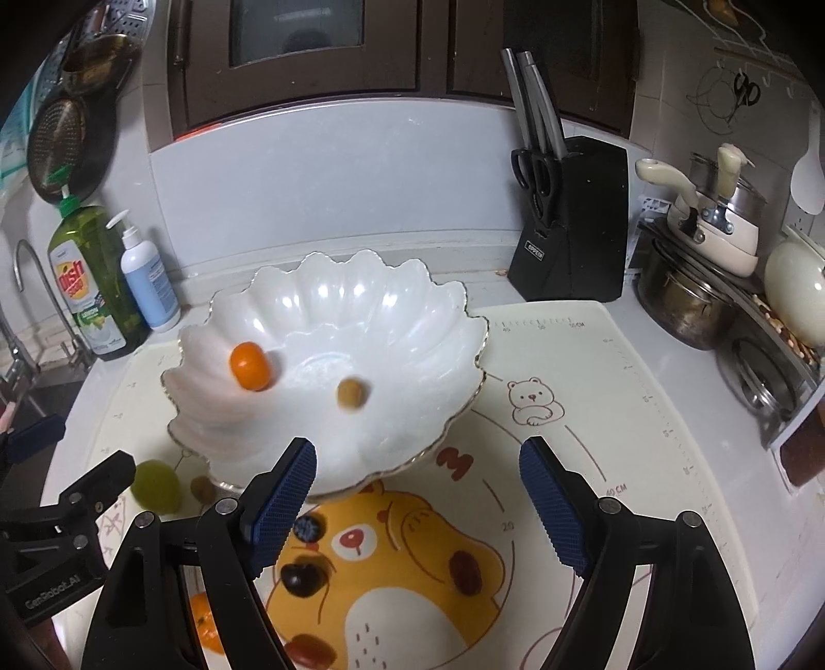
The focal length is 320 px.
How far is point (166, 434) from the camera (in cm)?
24.2
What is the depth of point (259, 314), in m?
0.326
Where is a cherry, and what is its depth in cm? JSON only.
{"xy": [303, 577], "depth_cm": 15.3}
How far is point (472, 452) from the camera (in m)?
0.250
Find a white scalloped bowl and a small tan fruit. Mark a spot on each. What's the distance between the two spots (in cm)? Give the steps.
White scalloped bowl: at (413, 303), depth ≈ 32.9 cm
Small tan fruit: at (352, 394), depth ≈ 27.6 cm
Gap across the image ≈ 10.3 cm
Depth gap = 32.9 - 27.6 = 5.3 cm
Distance = √(gap across the image² + depth gap²) = √(10.3² + 5.3²) = 11.6 cm
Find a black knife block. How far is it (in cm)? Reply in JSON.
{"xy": [568, 221], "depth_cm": 31.3}
